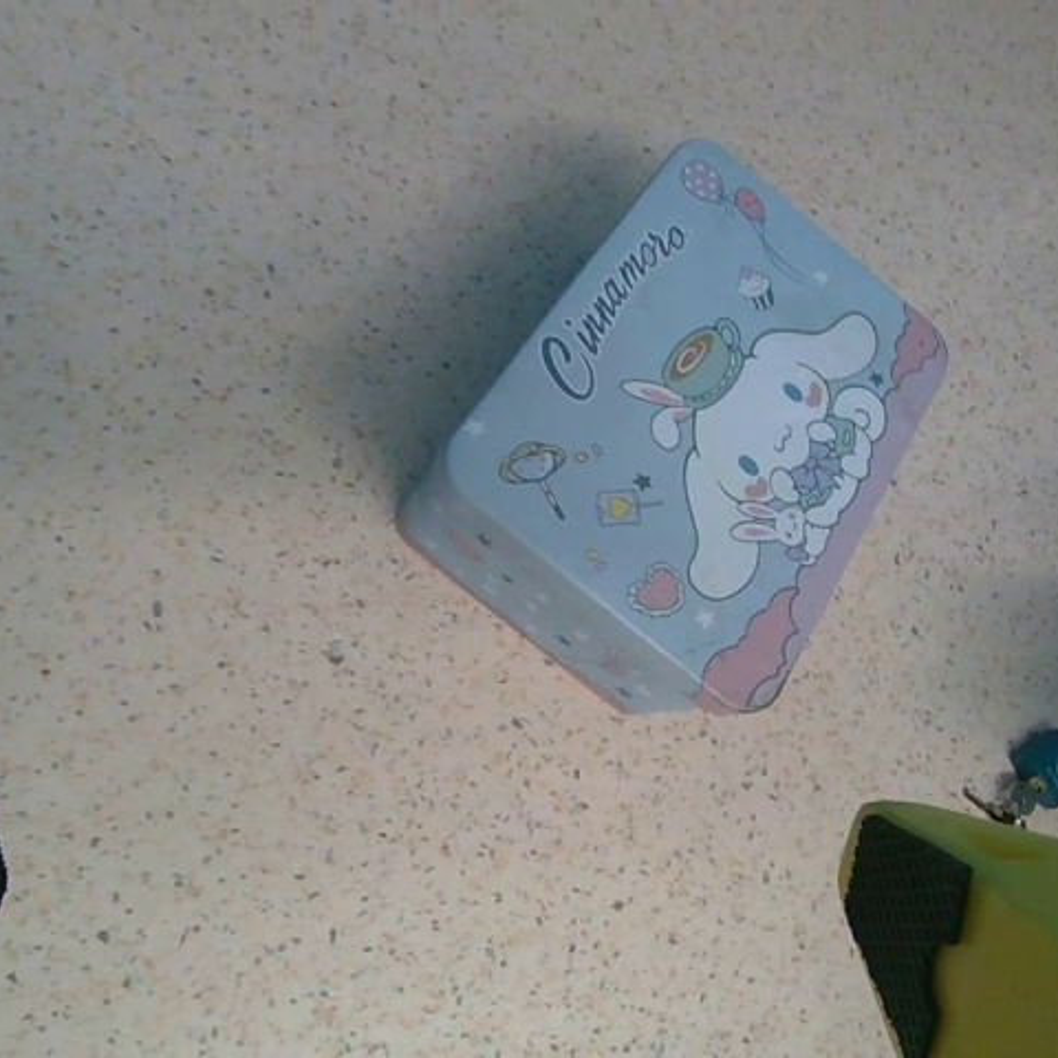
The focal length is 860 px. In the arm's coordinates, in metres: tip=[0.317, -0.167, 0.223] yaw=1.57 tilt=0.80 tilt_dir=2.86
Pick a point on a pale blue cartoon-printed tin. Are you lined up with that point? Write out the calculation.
Pale blue cartoon-printed tin: pixel (655, 494)
Going straight down, the gripper lands at: (247, 800)
Offset right in the image ~ 0.115 m
Offset up in the image ~ 0.093 m
Image right, in the arm's axes = (cos(yaw), sin(yaw)) = (cos(1.57), sin(1.57)) = (0.001, 1.000)
Image up, in the arm's axes = (-sin(yaw), cos(yaw)) = (-1.000, 0.001)
Move = offset right * image right + offset up * image up = 0.115 * (0.001, 1.000) + 0.093 * (-1.000, 0.001) = (-0.093, 0.115) m
Goal = tip + move = (0.317, -0.167) + (-0.093, 0.115) = (0.224, -0.052) m
Distance to move = sqrt((-0.093)**2 + 0.115**2) = 0.148 m
Lined up (within 0.02 m)? 0.148 >= 0.02, so no
